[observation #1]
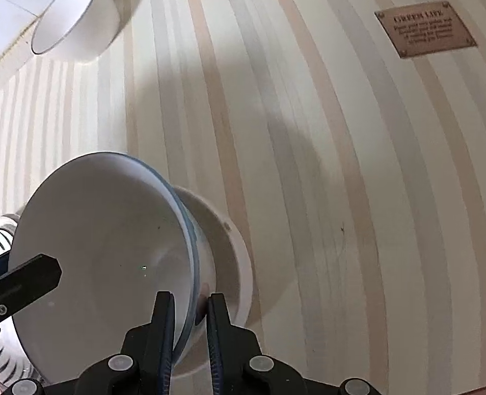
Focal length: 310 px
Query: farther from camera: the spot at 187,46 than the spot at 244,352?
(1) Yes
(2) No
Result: 1
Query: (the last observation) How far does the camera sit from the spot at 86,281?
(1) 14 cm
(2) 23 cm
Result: 1
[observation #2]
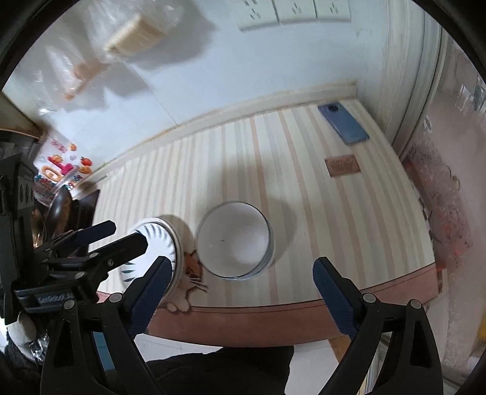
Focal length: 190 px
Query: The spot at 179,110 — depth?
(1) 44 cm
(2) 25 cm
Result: 1
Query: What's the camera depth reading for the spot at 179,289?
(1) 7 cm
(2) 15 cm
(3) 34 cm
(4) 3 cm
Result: 3
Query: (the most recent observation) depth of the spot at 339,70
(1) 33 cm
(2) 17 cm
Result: 1
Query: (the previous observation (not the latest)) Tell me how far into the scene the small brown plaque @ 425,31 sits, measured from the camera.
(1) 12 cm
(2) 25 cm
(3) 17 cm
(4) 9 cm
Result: 3
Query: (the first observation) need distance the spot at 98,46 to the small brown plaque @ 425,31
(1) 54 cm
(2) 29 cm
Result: 2
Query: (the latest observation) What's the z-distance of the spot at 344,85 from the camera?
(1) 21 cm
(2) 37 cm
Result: 2
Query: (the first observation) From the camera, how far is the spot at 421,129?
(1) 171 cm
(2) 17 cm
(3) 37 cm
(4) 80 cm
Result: 2
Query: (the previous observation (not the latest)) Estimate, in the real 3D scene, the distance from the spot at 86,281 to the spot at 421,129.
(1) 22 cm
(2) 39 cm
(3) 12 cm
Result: 1
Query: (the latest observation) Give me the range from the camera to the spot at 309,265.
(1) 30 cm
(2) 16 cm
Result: 1
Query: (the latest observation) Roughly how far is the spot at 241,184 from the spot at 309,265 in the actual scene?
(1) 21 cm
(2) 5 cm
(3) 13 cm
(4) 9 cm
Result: 1
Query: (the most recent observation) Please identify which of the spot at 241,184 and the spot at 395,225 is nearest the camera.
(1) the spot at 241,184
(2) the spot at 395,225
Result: 2
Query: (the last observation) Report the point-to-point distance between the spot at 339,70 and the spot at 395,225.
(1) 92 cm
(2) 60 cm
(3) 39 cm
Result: 3
